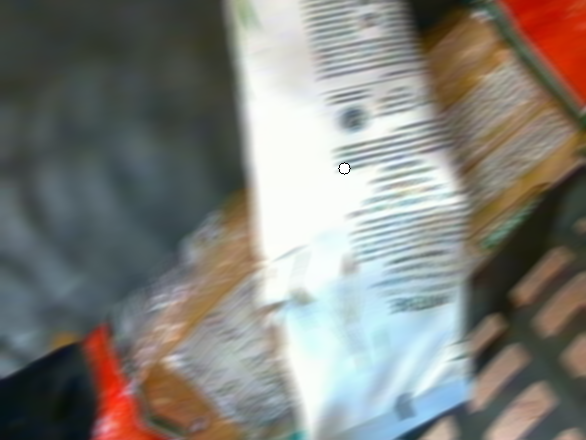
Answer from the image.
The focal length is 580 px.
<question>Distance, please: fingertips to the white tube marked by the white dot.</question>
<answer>roughly 3.5 inches</answer>
